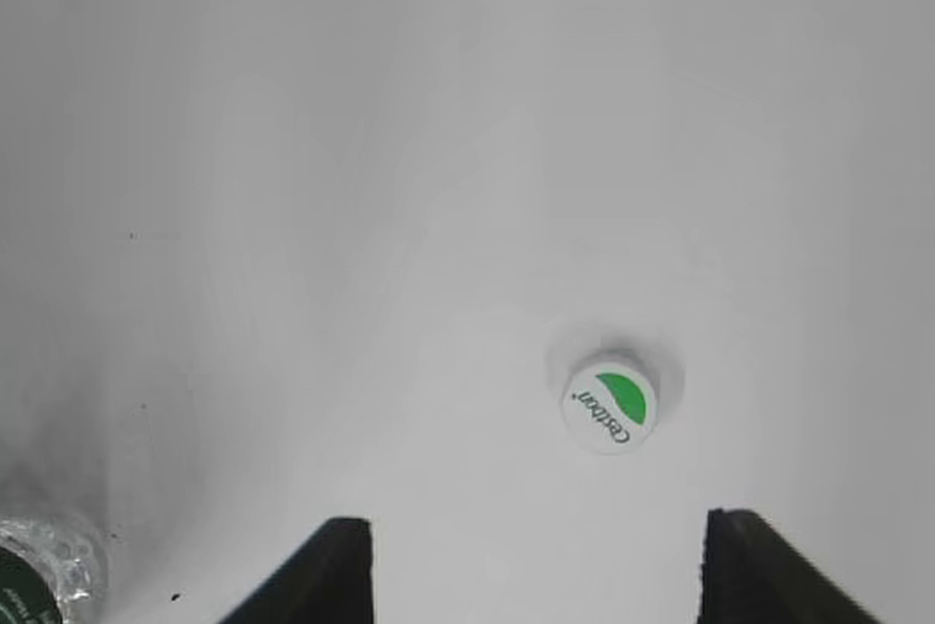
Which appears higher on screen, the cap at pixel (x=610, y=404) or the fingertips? The cap at pixel (x=610, y=404) is higher in the image.
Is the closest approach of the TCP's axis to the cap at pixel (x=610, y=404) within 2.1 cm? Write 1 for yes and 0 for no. 0
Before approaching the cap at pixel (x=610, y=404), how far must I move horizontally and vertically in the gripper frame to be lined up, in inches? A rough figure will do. In gripper coordinates, pointing the fingers straight at the cap at pixel (x=610, y=404) calls for a shift of 1 in right and 2 in down.
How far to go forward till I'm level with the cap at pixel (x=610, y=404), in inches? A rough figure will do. Ignoring sideways offset, the cap at pixel (x=610, y=404) is ahead of the fingertips along the tool axis by 6 in.
